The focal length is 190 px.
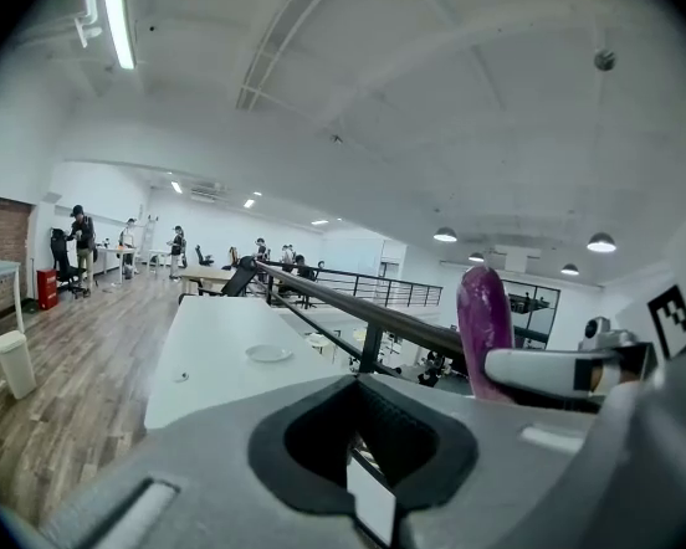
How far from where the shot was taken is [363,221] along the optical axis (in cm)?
456.4

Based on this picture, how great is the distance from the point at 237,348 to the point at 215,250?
25.964 ft

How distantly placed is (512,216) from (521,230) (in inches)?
45.87

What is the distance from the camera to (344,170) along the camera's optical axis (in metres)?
3.70

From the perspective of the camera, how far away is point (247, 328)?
2.923 feet

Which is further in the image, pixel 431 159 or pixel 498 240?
pixel 498 240

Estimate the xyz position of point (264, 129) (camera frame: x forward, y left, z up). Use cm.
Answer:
(265.9, 134.8, 244.7)

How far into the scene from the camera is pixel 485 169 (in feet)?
9.87

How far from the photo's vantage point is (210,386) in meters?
0.43

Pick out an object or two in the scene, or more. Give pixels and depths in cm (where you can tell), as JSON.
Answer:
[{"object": "eggplant", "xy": [485, 331]}, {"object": "plate", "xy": [267, 354], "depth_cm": 67.1}]

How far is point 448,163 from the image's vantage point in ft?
10.60

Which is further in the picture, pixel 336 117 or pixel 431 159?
pixel 431 159

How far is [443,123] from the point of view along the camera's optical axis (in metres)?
2.35

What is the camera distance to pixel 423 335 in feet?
1.77

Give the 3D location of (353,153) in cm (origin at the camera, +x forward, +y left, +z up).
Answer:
(357.5, -19.0, 253.4)

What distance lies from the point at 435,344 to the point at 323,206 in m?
3.80

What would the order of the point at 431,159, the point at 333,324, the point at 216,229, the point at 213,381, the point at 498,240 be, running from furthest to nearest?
1. the point at 216,229
2. the point at 498,240
3. the point at 333,324
4. the point at 431,159
5. the point at 213,381

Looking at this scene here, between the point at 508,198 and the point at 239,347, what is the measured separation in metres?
5.76
